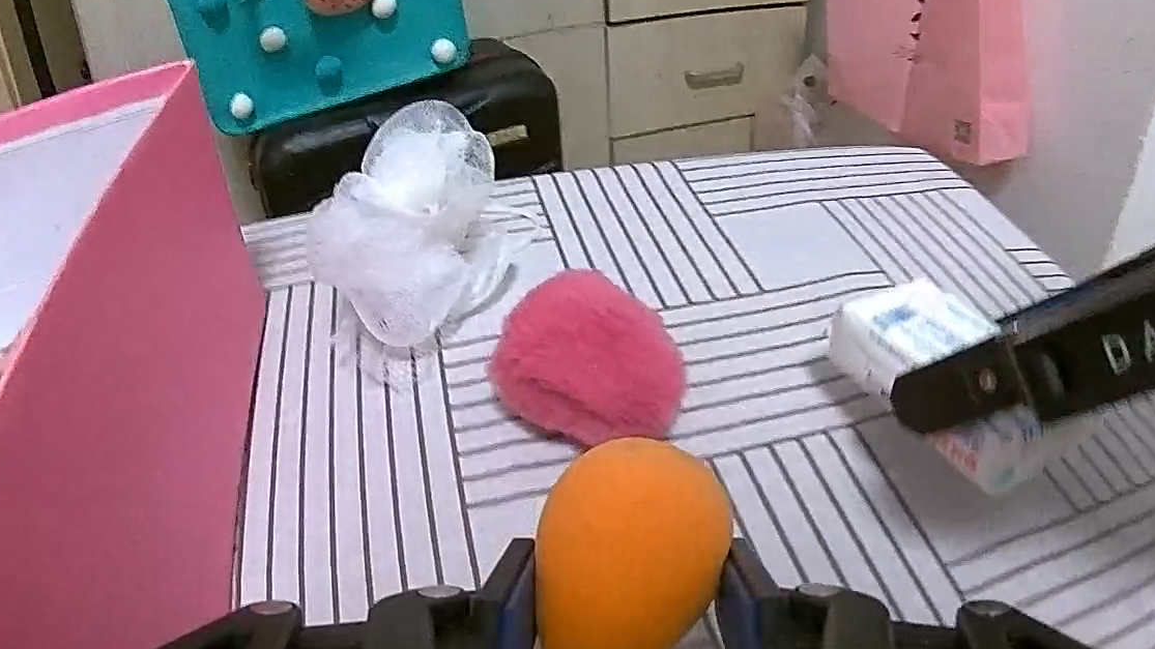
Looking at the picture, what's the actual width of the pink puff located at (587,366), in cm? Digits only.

5.7

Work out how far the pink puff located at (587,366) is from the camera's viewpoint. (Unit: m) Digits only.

0.223

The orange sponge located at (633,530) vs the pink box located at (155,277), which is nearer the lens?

orange sponge

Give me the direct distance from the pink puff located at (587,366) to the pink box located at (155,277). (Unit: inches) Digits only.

4.9

